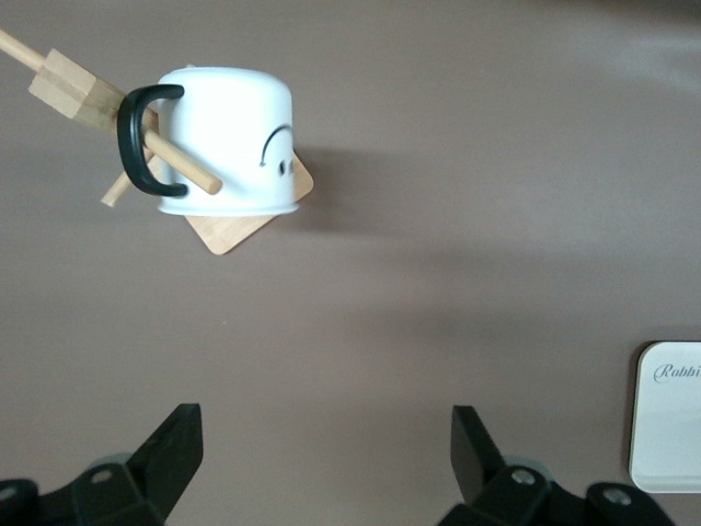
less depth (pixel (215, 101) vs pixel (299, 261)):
Pixel (215, 101).
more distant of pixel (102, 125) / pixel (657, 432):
Pixel (657, 432).
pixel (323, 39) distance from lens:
54 centimeters.
